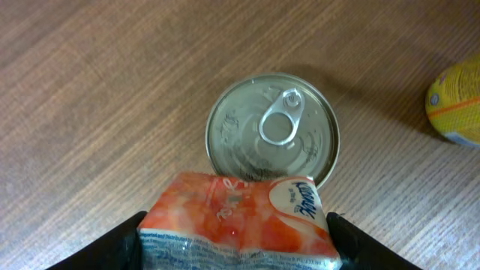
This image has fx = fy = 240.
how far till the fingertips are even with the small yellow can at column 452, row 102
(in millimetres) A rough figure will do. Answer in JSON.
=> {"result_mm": 68}
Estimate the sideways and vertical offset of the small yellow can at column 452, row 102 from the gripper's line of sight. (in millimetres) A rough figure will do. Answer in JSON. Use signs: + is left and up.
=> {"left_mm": -128, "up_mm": 29}
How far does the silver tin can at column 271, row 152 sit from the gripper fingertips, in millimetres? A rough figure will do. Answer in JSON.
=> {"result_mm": 72}
